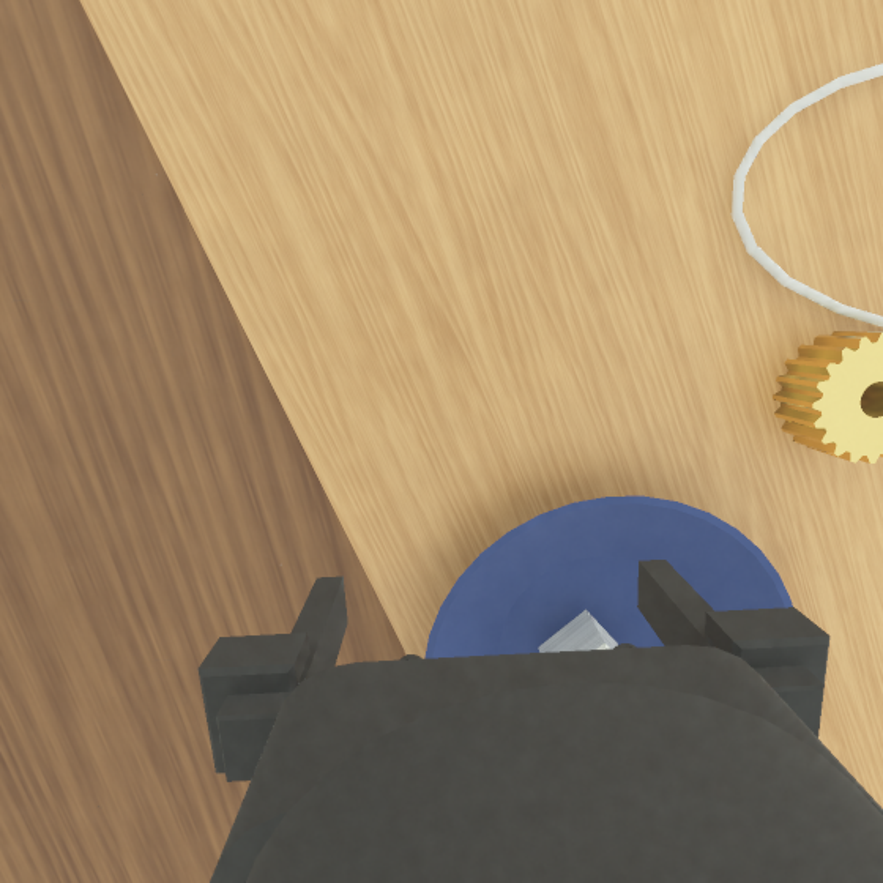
Prompt: The gear @ 834,396, left of the hand or right of it?
Response: right

Prompt: How much should the hand move in the plane normal to the approach direction to point right at the surface at 592,309?
Response: 4.5 cm to the right; 7.0 cm up

Prompt: how far forward must the claw go to be level with the gear @ 834,396
Response: about 6.4 cm

